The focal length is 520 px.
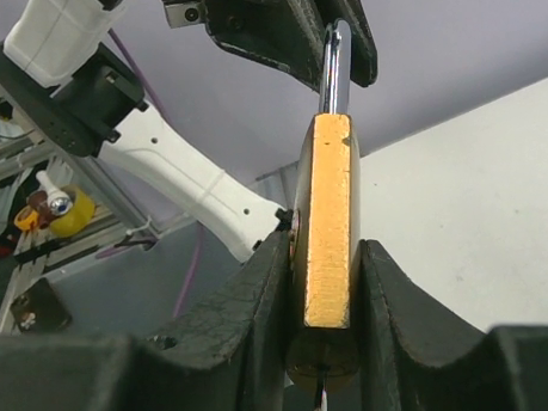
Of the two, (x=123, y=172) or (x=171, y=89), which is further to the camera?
(x=123, y=172)

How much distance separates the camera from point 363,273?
121mm

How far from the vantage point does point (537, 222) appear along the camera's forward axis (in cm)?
61.0

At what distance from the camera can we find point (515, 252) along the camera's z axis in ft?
1.96

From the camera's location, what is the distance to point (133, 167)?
556mm

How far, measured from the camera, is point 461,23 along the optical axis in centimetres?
74.7

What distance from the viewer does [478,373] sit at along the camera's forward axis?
0.04 m

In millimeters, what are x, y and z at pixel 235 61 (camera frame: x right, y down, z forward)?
(-53, -208, 753)

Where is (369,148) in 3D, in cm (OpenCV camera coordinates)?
(16.7, -9.8, 88.2)

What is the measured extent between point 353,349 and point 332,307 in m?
0.01

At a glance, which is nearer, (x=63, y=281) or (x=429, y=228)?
(x=429, y=228)

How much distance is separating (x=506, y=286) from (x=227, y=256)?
0.41m

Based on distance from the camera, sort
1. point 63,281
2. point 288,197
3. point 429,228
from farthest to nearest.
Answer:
point 63,281 → point 288,197 → point 429,228

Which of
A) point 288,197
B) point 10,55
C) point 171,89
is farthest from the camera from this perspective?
point 288,197

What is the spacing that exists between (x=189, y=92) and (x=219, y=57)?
0.235 ft

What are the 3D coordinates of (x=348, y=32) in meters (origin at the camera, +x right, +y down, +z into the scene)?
(0.024, -0.056, 0.165)

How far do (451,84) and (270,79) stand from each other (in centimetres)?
29.8

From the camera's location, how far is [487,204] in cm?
66.2

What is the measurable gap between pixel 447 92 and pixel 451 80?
2.2cm

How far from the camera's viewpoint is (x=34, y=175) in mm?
1323

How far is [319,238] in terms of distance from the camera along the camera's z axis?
10.6 centimetres

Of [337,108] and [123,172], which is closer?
[337,108]

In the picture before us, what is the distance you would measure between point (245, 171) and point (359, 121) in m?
0.21
